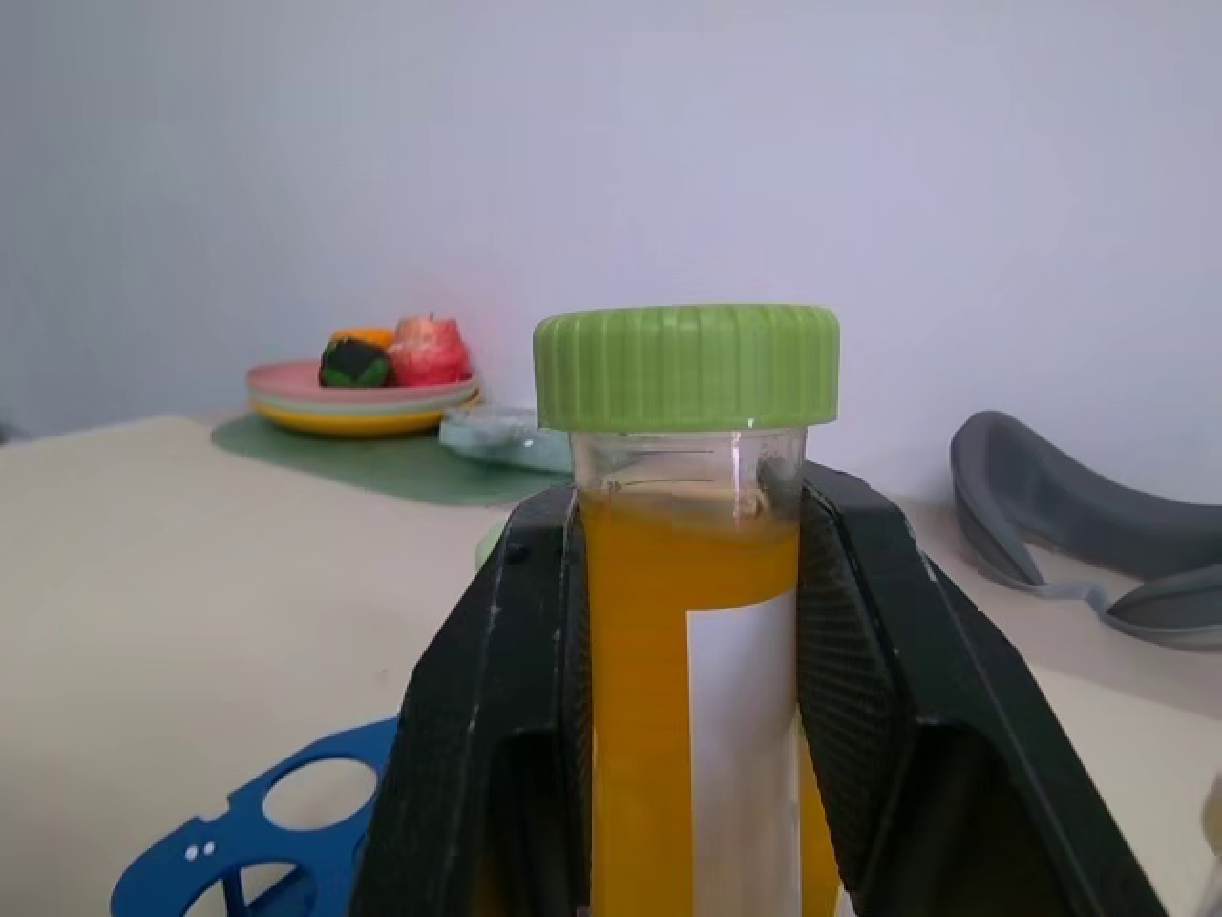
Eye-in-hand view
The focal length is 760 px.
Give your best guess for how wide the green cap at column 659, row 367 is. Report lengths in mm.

Roughly 12mm.

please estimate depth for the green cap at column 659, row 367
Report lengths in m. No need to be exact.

Roughly 0.07m.

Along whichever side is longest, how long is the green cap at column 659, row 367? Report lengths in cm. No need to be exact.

Roughly 3cm.

